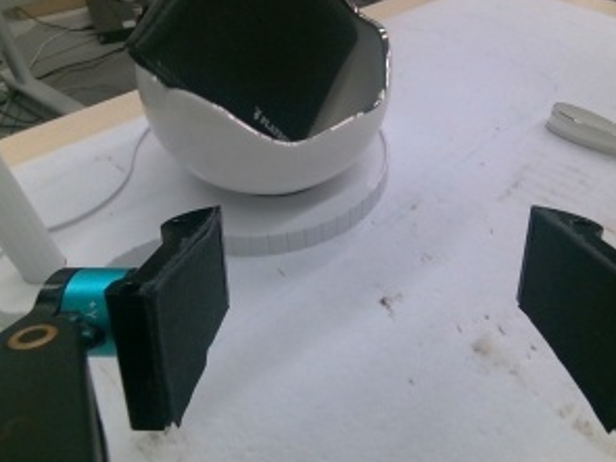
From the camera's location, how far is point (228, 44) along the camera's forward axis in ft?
0.709

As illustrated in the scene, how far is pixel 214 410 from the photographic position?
0.641 feet

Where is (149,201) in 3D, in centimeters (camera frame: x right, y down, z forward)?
(-9.2, -1.7, 26.9)

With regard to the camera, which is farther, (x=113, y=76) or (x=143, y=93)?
(x=113, y=76)

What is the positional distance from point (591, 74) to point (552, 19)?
0.422 feet

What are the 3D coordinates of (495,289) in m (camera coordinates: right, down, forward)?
(0.100, 0.031, 0.236)

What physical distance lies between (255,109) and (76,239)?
0.119m

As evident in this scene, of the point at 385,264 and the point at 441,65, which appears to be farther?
the point at 441,65

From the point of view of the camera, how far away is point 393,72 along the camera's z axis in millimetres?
406

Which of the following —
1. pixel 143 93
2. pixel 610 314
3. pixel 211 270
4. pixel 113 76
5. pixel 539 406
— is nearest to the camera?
pixel 610 314

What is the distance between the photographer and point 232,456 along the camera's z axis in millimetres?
182

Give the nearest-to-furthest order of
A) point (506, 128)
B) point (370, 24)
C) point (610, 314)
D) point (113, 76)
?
point (610, 314) → point (370, 24) → point (506, 128) → point (113, 76)

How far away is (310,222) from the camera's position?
0.255 metres

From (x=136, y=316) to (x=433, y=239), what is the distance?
21.4 cm

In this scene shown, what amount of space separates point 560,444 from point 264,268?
0.526 feet

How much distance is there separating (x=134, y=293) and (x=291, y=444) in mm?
137

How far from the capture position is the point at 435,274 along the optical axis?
0.800 ft

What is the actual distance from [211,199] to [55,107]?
1.454m

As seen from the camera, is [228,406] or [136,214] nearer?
[228,406]

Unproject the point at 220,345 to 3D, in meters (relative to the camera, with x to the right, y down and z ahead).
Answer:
(-0.041, 0.054, 0.217)

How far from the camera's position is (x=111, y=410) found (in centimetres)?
19.7

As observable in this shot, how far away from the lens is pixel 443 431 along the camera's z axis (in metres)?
0.186

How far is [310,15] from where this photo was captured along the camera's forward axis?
0.814 feet
